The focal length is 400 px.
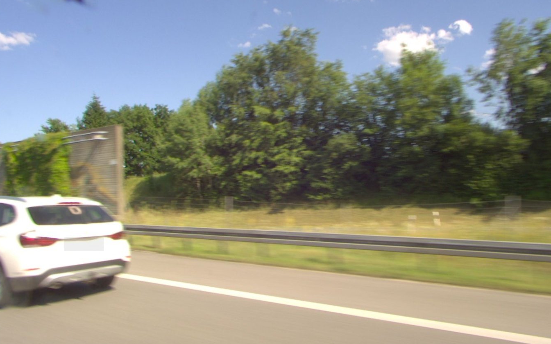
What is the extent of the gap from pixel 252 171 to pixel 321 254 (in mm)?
31527

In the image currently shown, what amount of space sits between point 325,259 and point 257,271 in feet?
6.04

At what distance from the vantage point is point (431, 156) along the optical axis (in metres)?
33.7

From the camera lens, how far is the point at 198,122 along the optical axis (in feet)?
143

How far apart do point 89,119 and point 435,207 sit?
54.2m

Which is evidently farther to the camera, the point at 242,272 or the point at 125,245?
the point at 242,272

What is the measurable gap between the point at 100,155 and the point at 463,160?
24990 millimetres

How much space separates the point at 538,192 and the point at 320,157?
1708 centimetres

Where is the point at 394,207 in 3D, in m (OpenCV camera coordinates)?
(9.88, 2.85, 32.83)

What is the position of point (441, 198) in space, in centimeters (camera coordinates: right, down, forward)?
(1308, 202, 3125)

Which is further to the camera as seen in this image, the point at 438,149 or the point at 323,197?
the point at 323,197

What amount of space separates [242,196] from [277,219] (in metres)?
6.49

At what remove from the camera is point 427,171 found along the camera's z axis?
102 ft

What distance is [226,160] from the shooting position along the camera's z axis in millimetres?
44435

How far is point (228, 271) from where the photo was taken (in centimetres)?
839

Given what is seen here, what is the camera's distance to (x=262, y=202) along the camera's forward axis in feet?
137

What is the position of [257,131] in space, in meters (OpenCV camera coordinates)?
(-1.87, -4.12, 42.92)

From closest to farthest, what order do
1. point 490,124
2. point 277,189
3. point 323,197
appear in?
1. point 490,124
2. point 323,197
3. point 277,189

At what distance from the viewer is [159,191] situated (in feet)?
178

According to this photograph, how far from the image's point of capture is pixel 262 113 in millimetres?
38943

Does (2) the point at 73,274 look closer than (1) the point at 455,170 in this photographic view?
Yes

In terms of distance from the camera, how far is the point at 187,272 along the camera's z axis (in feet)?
27.4

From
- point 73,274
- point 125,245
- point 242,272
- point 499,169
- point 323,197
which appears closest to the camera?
point 73,274
